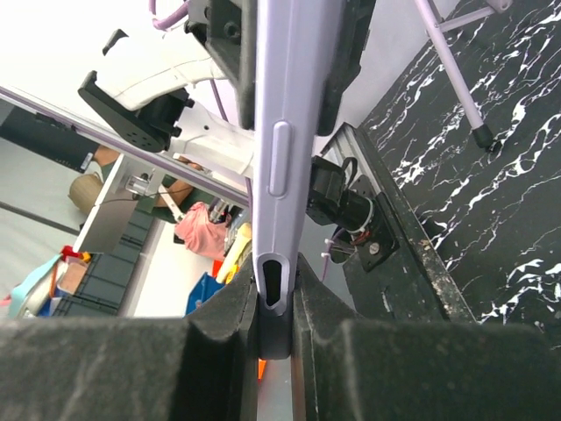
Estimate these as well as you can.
Q1. What's the camera depth reading for the point at (146, 263) in m?
A1. 2.73

Q2. How far does the point at (48, 298) lie from the point of view of this shot in m?
A2. 2.13

Q3. Depth to the point at (203, 288), please. Answer in m.
A3. 2.49

Q4. Give me the range from the camera to the point at (109, 267). Answer in m.
A4. 2.49

Q5. What's the camera's distance to the point at (77, 277) in m?
A5. 2.31

Q6. What is the distance between the point at (77, 277) and the point at (144, 299), measured point to point in m?
A6. 0.47

Q7. Give the depth of the point at (144, 299) relative to the camera. Answer in m.
A7. 2.51

Q8. What depth would a depth sensor at the camera report for the point at (8, 313) in m?
A8. 2.16

